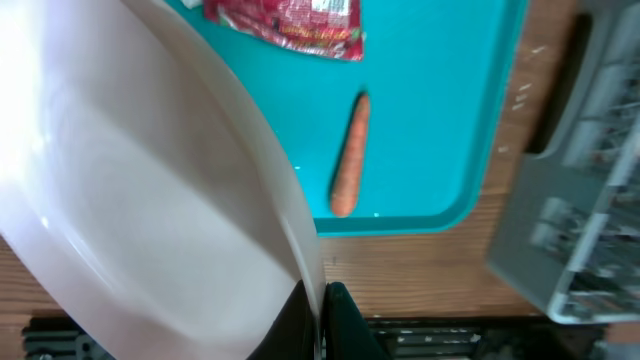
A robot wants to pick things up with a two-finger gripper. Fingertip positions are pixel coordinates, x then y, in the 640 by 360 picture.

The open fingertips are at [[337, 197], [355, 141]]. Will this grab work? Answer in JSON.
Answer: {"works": false, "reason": "too_narrow"}

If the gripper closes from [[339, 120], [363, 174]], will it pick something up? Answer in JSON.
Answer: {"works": false, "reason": "slips"}

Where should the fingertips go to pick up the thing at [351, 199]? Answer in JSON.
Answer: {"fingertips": [[330, 153], [368, 157]]}

